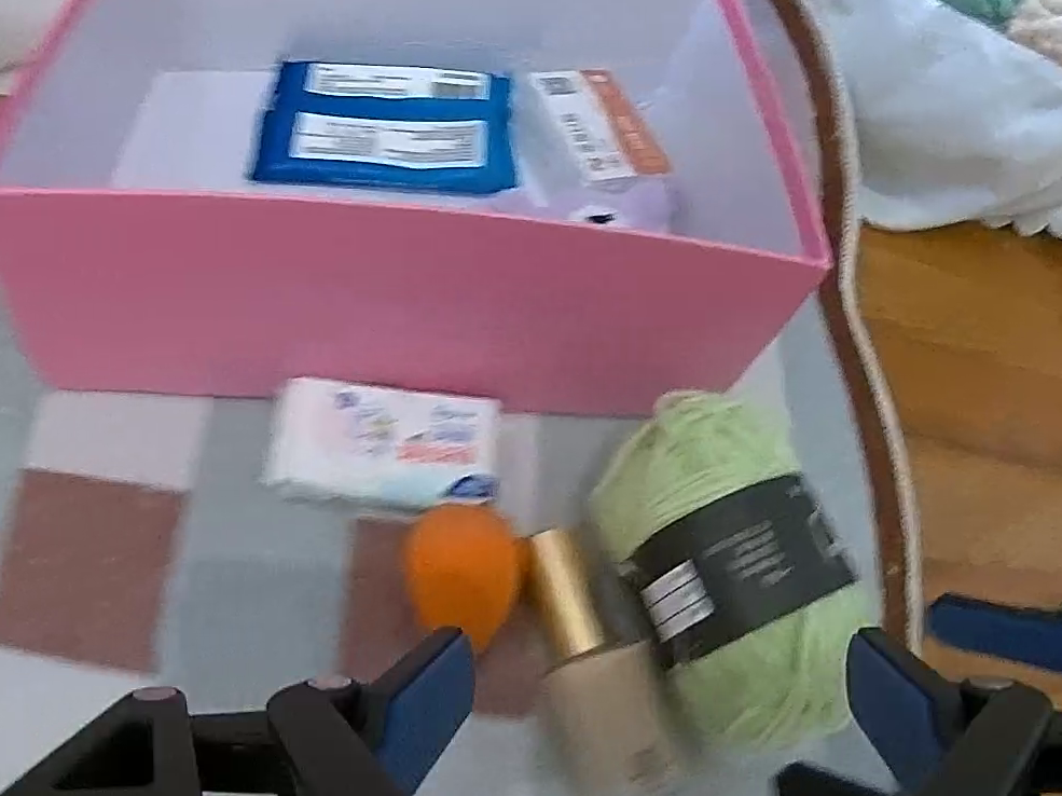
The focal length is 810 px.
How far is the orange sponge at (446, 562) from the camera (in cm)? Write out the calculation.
Actual span ≈ 4.1 cm
Edges: (405, 544), (518, 593)
Span in the image = √((518 - 405)² + (593 - 544)²) = 123 px
Distance from the camera = focal length · actual span / span in the image = 810 · 4.1 / 123 = 27.0 cm
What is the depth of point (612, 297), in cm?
25.7
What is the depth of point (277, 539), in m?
0.260
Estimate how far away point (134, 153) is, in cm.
30.4
